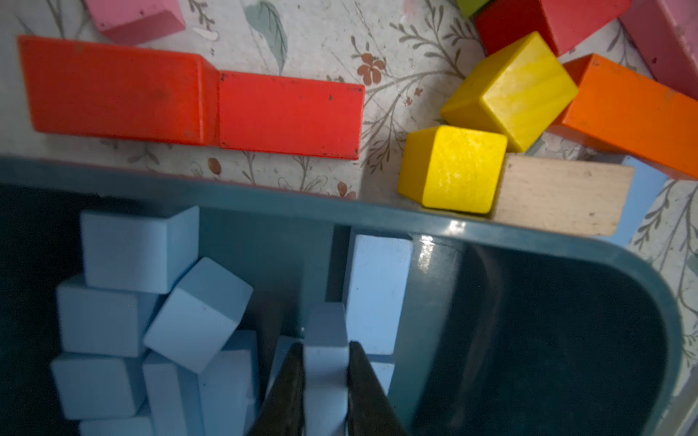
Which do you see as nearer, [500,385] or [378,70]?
[378,70]

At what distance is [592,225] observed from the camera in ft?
0.329

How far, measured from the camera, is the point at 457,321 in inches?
5.46

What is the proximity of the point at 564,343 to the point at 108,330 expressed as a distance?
0.604ft

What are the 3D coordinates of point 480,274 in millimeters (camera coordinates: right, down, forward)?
(81, 30, 132)

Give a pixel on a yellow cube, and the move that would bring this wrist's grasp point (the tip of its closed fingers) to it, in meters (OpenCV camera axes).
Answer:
[452,170], offset (0.047, -0.067, -0.001)

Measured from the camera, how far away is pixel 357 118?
0.100 meters

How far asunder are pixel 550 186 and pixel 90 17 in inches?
7.58

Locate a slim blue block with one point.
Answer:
(326, 321)

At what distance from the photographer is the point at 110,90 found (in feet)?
0.258

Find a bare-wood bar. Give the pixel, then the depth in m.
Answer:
(559, 197), 0.098 m

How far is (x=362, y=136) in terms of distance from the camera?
11.4 centimetres

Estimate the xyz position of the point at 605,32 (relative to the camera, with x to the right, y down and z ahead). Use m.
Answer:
(0.128, -0.080, 0.113)

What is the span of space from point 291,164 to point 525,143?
0.096 metres

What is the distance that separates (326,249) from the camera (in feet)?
0.403

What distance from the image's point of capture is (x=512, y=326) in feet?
0.408

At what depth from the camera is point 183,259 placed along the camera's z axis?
0.347 feet

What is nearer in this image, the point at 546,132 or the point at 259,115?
the point at 259,115

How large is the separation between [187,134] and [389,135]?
8.3 centimetres

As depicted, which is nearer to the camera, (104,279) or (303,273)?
(104,279)
